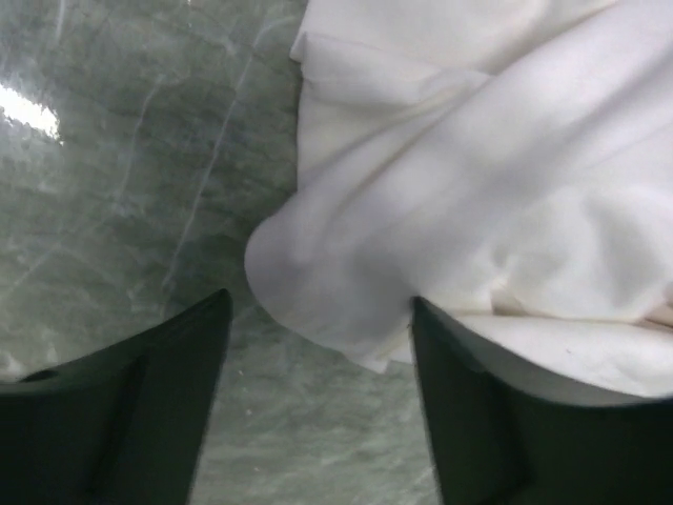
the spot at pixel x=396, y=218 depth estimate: 13.9 centimeters
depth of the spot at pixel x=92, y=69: 11.0 centimeters
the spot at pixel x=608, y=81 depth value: 13.1 centimeters
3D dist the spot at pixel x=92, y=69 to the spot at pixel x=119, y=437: 9.4 centimeters
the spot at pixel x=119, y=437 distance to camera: 7.5 centimeters
